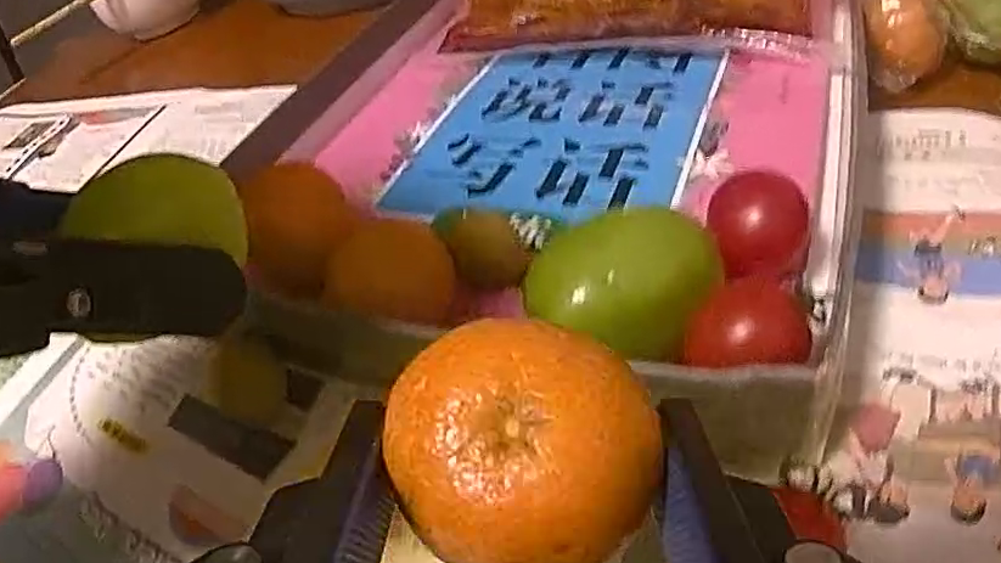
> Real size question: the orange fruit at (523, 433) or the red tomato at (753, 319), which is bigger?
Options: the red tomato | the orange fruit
the orange fruit
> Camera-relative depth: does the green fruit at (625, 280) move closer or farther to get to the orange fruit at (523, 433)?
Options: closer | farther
closer
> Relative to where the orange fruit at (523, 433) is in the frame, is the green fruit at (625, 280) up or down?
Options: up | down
up
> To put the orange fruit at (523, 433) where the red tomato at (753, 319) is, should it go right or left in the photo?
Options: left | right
right
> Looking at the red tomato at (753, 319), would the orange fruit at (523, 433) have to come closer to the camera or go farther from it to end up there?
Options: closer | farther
farther
